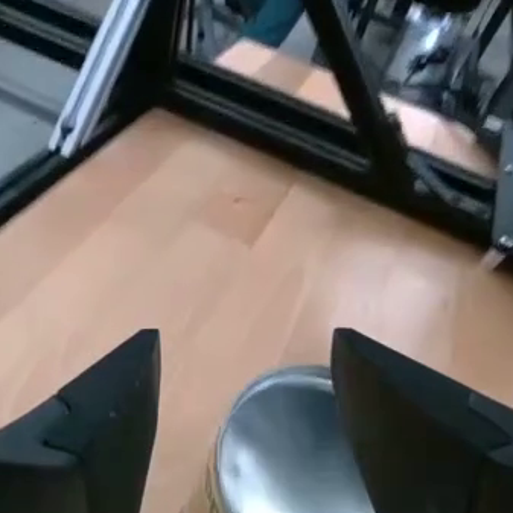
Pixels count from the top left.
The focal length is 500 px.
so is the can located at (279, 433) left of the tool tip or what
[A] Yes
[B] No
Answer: [B]
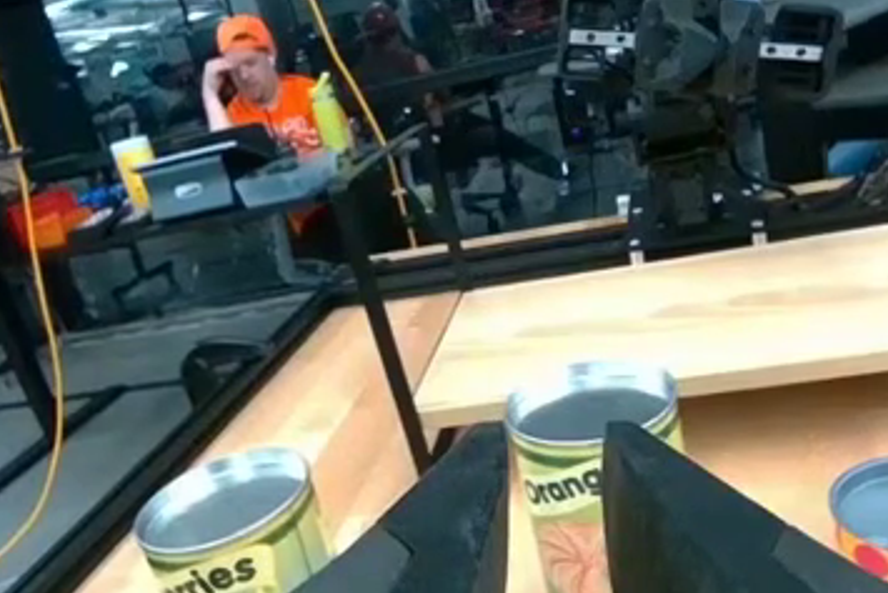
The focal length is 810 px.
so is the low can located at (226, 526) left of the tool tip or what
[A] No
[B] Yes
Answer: [B]
